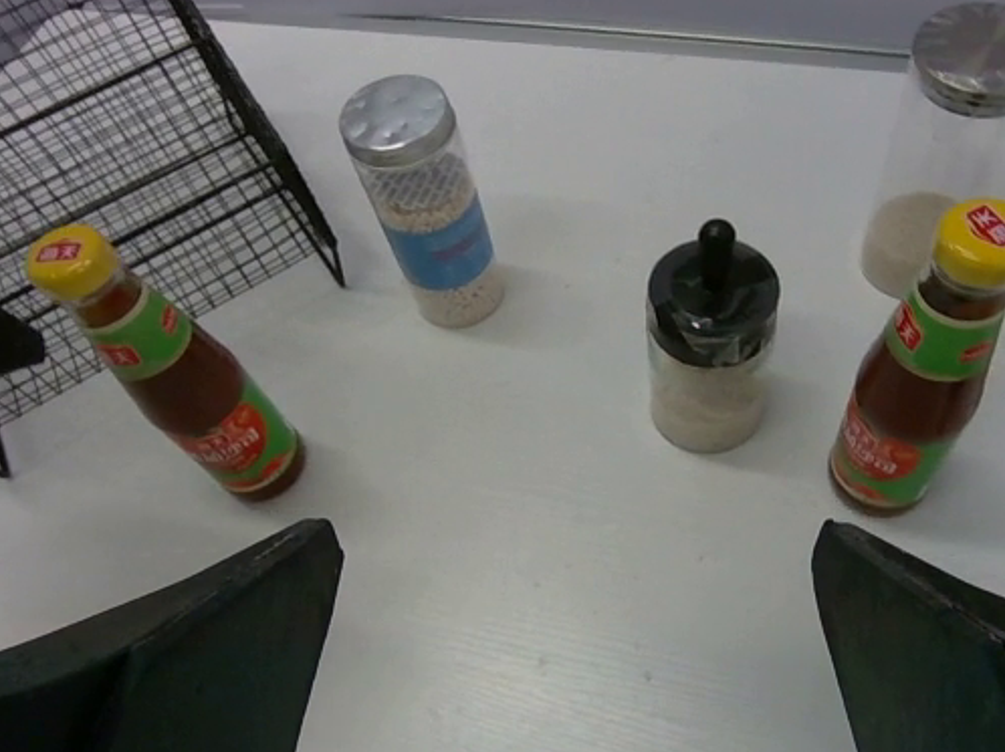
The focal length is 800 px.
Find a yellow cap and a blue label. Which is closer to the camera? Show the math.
Yellow cap: pixel (987, 238), depth ~ 26.6 cm
Blue label: pixel (440, 259), depth ~ 45.4 cm
Depths: 26.6 < 45.4
Closer: yellow cap
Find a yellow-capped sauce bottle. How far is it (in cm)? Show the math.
Location: (184, 380)
Endpoints: (131, 395), (198, 328)
Size in pixels = sqrt((198 - 131)**2 + (395 - 328)**2) = 95 px
True size ~ 4.4 cm
Distance = focal length * true size / size in pixels = 800 * 4.4 / 95 = 37.1 cm
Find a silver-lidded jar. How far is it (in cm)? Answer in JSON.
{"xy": [400, 132], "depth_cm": 39.0}
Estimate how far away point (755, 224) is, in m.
0.526
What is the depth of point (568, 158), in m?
0.579
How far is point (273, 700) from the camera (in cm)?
12.0
